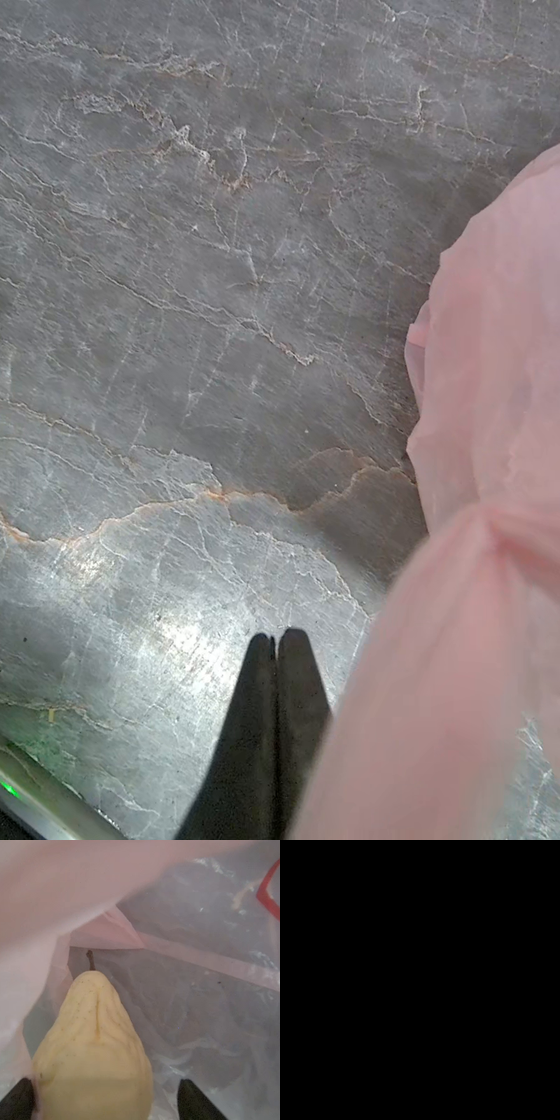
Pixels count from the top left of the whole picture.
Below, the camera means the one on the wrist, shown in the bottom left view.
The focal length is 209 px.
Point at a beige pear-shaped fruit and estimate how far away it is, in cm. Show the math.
Position in the image: (96, 1034)
Opposite edges: (32, 1061), (151, 1067)
Span in pixels = sqrt((151 - 32)**2 + (1067 - 1061)**2) = 119 px
Actual span ~ 5.3 cm
Depth = focal length * actual span / span in pixels = 209 * 5.3 / 119 = 9.3 cm
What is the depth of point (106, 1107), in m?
0.079
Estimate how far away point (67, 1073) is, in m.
0.082
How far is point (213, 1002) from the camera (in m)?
0.123
